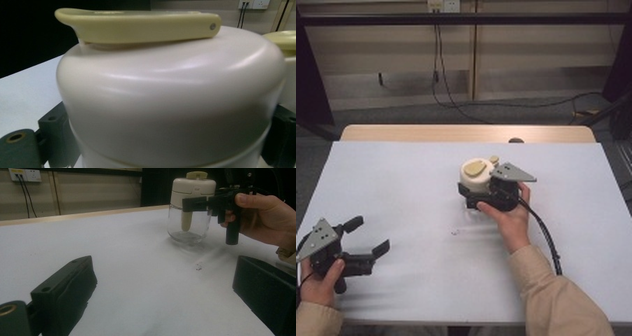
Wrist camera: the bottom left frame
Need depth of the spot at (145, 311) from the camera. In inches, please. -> roughly 6.9 in
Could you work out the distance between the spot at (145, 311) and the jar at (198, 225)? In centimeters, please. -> roughly 19.2 cm
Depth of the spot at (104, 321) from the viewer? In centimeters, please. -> roughly 15.7 cm
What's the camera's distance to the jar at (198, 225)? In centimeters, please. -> roughly 28.7 cm
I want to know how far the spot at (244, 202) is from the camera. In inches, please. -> roughly 9.2 in
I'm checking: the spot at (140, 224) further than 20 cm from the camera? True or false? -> true
